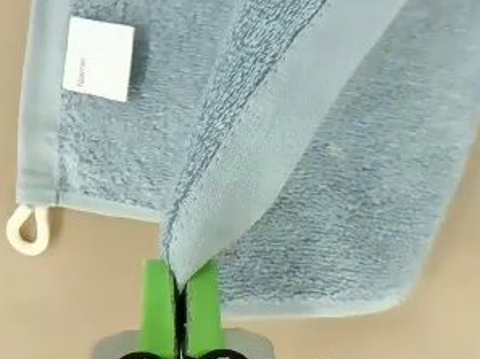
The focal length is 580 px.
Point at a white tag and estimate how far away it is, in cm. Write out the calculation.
Pixel: (99, 50)
Edges: (94, 94), (102, 22)
Apparent size = sqrt((102 - 94)^2 + (94 - 22)^2) = 72 px
Physical size ≈ 3.1 cm
Depth = focal length * physical size / apparent size = 580 * 3.1 / 72 = 25.0 cm
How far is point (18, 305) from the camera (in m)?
0.29
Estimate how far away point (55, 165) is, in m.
0.26
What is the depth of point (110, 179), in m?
0.26
